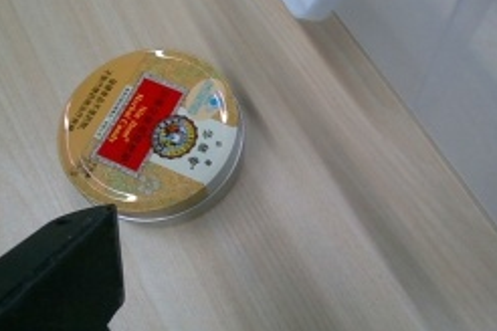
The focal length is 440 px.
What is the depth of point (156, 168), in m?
0.16
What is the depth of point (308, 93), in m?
0.20
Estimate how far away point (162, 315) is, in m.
0.17
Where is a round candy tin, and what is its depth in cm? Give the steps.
Pixel: (152, 122)
Edge pixels: (59, 136), (241, 136)
Span in the image = 241 - 59 = 182 px
Actual span ≈ 7.0 cm
Distance = focal length · actual span / span in the image = 440 · 7.0 / 182 = 16.9 cm
